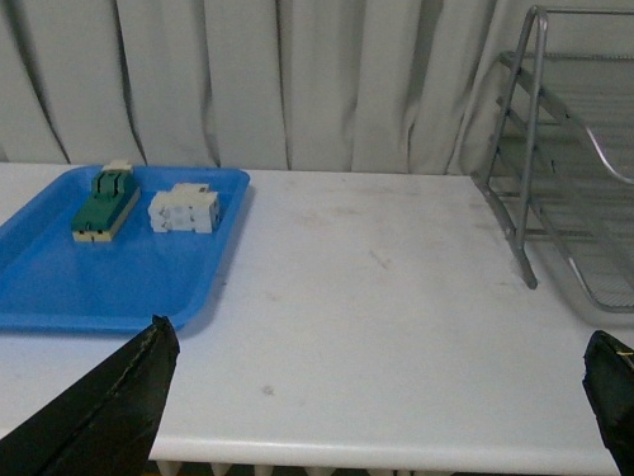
From the camera's point of view, is point (x=510, y=466) or the green-and-cream block seen at (x=105, y=202) farther away?
The green-and-cream block seen at (x=105, y=202).

distance from camera to point (x=613, y=370)?
9.0 cm.

Find out if point (x=108, y=427) is farther than 3 cm from the camera
Yes.

Is point (x=478, y=210) nearer the camera than point (x=279, y=359) is?
No.

Need depth of point (x=348, y=272) from the camera.
55.8 cm.

Let me check the distance from point (x=348, y=272) to the green-and-cream block seen at (x=105, y=202).
34.0 cm.

